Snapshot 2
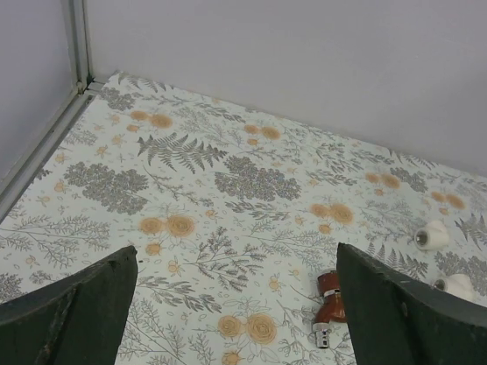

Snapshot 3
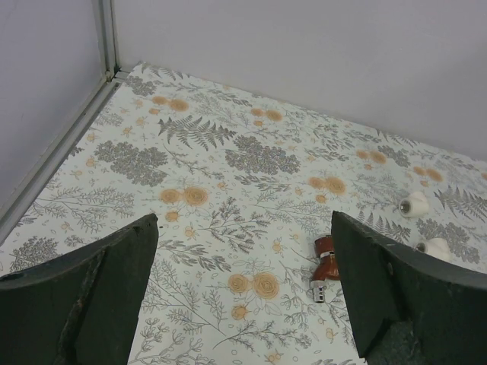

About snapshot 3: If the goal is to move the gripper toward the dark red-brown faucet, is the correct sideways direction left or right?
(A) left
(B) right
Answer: B
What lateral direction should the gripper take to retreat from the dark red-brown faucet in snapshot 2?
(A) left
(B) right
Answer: A
